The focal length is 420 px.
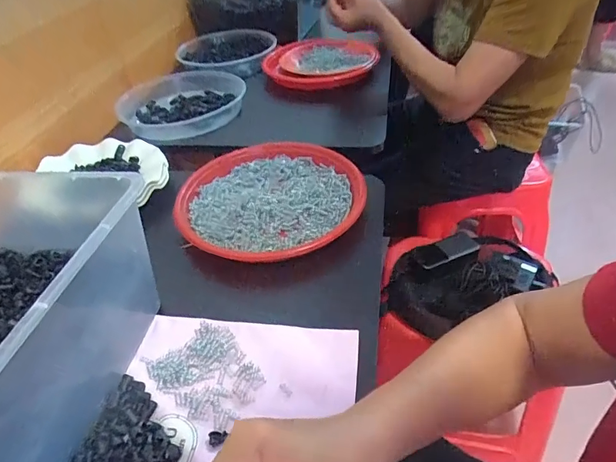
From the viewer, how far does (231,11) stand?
3.227ft

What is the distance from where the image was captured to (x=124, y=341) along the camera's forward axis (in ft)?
1.325

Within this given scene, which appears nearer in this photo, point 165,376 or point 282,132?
point 165,376

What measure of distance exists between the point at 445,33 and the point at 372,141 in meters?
0.368

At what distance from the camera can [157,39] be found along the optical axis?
97.2 cm

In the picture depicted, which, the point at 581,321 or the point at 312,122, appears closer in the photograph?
the point at 581,321

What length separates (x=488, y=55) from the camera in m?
0.810

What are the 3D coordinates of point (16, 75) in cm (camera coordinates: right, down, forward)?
(-44.4, -23.7, 64.7)

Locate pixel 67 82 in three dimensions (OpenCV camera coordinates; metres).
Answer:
(-0.397, -0.245, 0.701)

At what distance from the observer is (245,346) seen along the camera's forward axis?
0.399 m

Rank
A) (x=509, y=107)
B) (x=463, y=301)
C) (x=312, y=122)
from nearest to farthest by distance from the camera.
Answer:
(x=463, y=301) → (x=509, y=107) → (x=312, y=122)

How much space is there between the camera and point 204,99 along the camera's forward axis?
2.695ft

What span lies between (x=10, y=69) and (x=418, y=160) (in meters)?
0.742

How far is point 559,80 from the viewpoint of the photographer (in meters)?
0.839

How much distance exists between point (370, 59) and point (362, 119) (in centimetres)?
21.3

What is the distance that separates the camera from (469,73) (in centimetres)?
80.6

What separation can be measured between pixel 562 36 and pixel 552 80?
0.268ft

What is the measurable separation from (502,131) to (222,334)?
738 mm

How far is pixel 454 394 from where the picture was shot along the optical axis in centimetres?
31.6

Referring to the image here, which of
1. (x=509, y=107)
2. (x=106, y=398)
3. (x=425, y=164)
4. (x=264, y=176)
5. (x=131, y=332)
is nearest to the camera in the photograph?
(x=106, y=398)

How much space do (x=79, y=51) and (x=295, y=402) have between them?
0.638m

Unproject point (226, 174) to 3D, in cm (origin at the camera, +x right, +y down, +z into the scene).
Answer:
(-11.7, -8.0, 60.9)

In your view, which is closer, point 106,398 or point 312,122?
point 106,398
